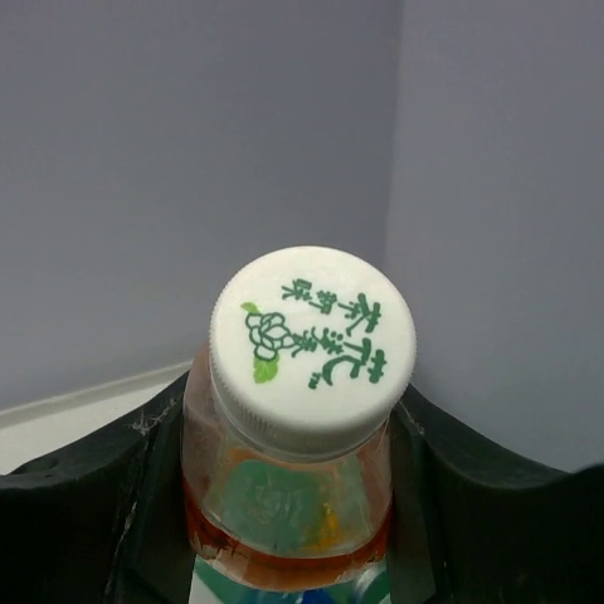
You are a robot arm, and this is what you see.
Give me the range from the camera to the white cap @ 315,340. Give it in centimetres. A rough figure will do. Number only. 8
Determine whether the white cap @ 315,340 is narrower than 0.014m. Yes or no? no
